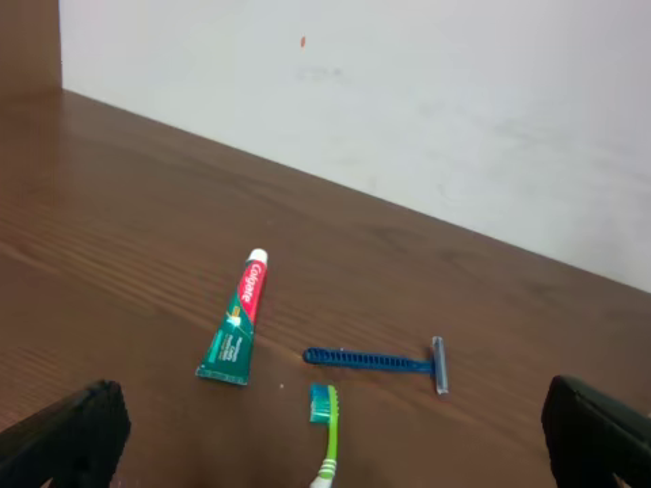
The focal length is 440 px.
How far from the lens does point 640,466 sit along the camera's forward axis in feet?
0.219

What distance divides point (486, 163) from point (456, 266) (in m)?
0.150

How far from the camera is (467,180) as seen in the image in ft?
1.917

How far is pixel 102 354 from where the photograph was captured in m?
0.290

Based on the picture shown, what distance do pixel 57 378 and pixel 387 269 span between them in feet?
1.033

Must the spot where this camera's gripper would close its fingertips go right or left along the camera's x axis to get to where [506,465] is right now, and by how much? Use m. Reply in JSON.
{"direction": "right", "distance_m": 0.125}

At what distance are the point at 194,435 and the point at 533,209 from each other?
1.649ft

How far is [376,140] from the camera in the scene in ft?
1.934

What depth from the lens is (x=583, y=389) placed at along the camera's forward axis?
0.084m

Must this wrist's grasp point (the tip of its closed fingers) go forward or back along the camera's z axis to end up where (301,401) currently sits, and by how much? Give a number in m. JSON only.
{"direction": "forward", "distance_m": 0.205}

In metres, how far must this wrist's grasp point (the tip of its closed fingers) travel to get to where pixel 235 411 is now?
0.207

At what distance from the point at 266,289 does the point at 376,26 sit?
34.8 cm

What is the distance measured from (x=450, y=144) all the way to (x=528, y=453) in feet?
1.241

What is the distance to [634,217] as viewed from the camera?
55.6cm

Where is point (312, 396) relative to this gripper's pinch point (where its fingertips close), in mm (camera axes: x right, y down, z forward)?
(-8, 68, 198)

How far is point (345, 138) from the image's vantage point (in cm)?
59.9

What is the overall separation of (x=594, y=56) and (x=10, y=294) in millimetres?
606

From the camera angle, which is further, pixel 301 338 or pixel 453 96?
pixel 453 96

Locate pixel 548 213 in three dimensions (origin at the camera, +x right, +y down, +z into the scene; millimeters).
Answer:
(294, -40, 579)

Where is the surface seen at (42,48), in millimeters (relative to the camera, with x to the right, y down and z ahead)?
(-395, -274, 609)

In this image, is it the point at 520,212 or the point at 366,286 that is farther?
the point at 520,212

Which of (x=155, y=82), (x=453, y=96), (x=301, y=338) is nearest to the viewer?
(x=301, y=338)

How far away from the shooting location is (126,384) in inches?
10.88

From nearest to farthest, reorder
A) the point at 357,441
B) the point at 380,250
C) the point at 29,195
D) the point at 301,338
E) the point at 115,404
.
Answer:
the point at 115,404
the point at 357,441
the point at 301,338
the point at 29,195
the point at 380,250

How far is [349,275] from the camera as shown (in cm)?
44.3

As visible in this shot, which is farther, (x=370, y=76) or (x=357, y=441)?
(x=370, y=76)

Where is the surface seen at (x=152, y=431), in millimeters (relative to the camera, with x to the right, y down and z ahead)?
(-101, 109, 254)
